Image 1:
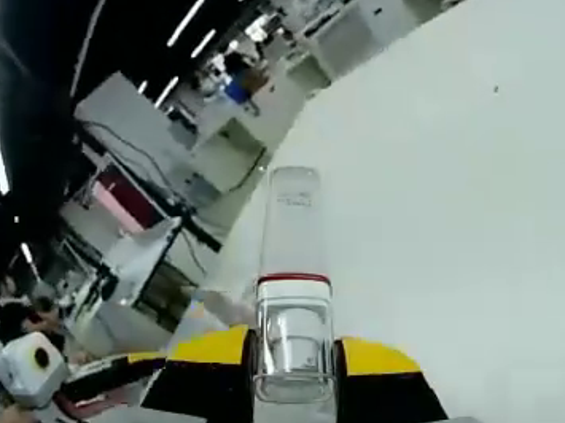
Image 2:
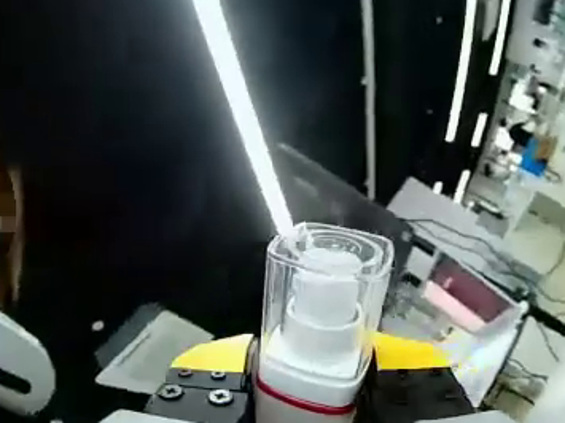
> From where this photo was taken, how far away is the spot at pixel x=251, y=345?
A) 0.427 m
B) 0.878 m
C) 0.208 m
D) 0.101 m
D
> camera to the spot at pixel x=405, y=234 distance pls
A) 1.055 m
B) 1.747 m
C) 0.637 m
C
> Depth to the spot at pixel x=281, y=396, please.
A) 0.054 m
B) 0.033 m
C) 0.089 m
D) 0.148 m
C
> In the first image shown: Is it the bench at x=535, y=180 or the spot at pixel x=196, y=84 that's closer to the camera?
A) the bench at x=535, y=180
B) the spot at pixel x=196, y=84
A
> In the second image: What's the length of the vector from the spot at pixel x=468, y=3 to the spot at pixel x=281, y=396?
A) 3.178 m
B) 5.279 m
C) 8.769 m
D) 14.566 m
B
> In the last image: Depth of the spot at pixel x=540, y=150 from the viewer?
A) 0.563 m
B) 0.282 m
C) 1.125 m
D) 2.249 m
D
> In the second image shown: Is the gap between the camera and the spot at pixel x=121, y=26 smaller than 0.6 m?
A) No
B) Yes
A
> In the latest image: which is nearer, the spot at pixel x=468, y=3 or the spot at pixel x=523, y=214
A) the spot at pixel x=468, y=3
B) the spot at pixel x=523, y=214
B
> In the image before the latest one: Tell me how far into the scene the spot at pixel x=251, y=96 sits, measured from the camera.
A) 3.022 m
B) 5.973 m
A
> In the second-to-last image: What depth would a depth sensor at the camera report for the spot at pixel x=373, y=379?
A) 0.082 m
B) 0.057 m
A
